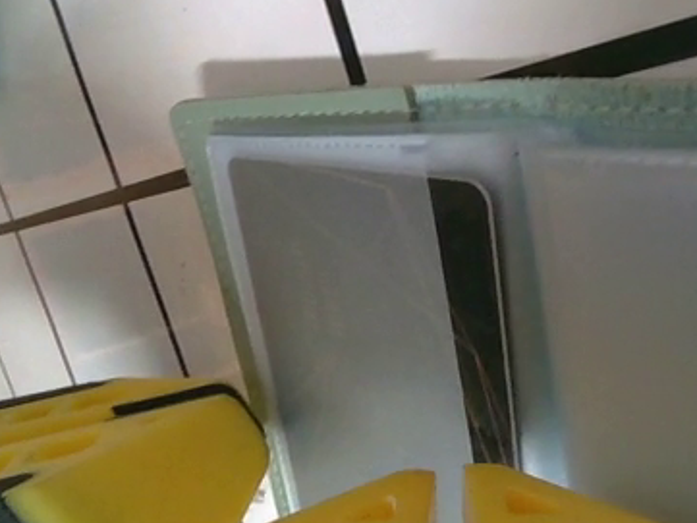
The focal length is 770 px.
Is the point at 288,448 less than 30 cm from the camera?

Yes.

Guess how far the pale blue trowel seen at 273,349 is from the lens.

No pale blue trowel in this image.

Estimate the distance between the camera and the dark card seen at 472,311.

About 9.9 cm.

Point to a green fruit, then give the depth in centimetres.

Not in frame.

